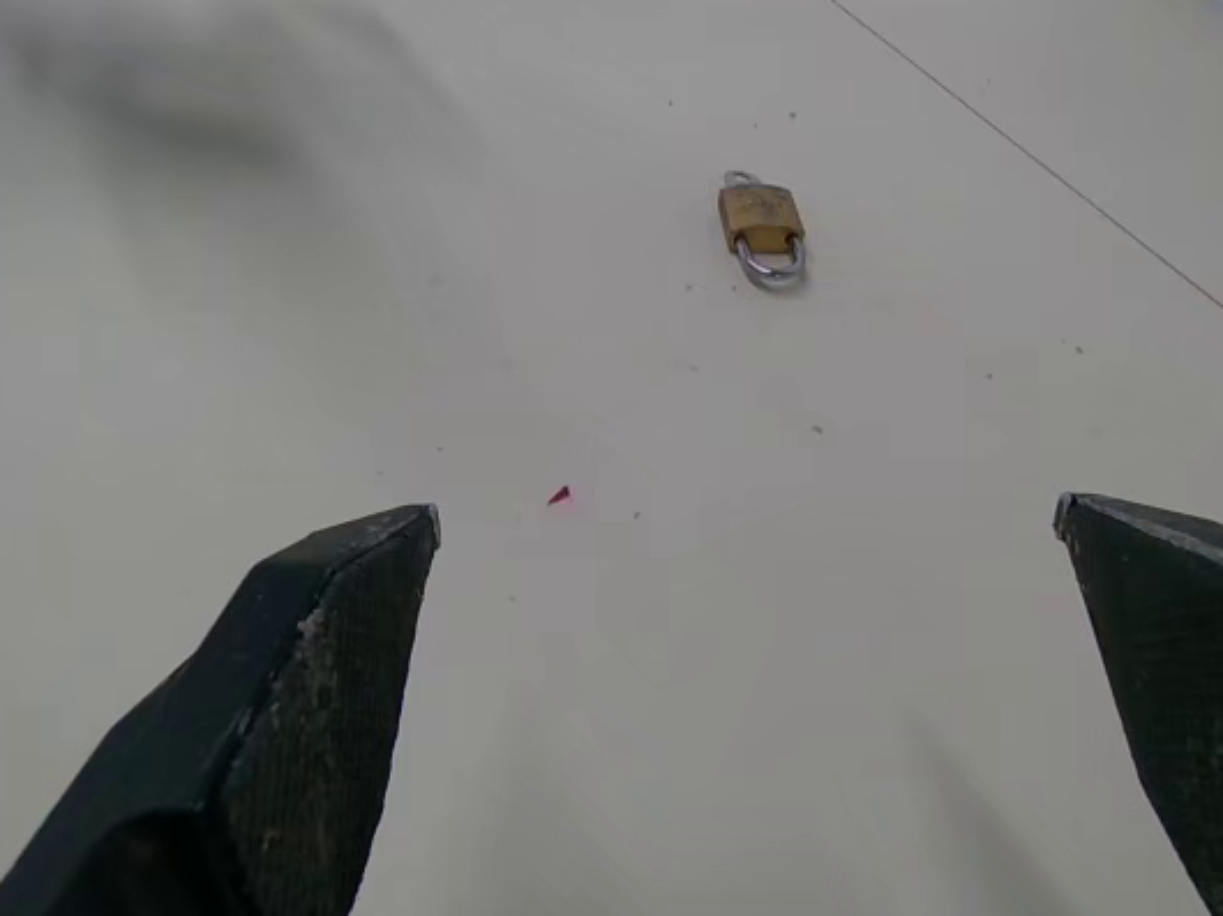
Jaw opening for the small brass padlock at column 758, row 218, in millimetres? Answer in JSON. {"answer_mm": 25}
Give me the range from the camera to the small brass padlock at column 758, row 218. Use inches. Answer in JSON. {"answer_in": 11.0}
